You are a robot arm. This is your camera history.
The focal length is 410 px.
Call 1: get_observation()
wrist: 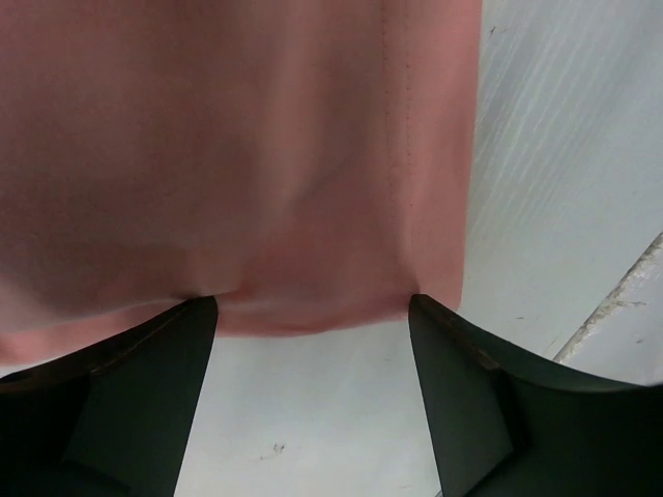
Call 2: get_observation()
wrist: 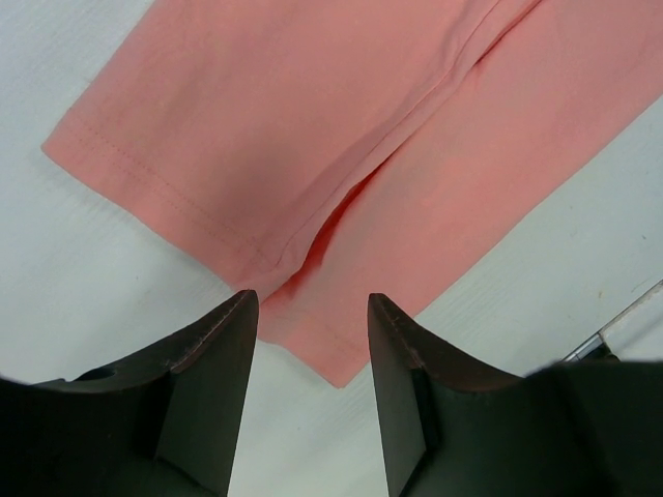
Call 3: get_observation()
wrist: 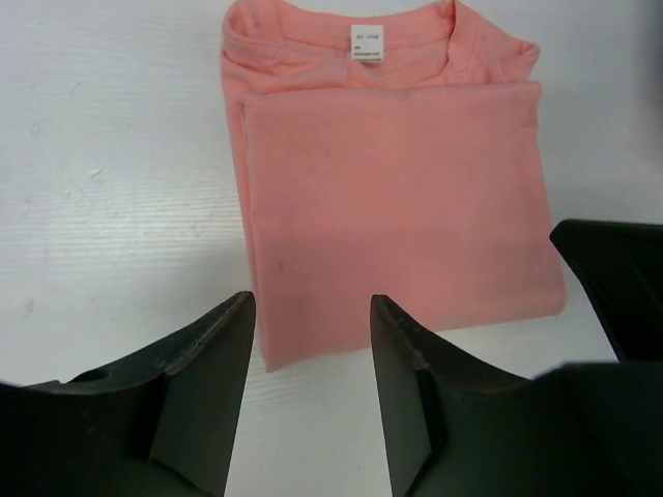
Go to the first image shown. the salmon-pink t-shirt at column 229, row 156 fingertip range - 6.1 cm.
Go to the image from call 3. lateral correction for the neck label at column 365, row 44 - Right.
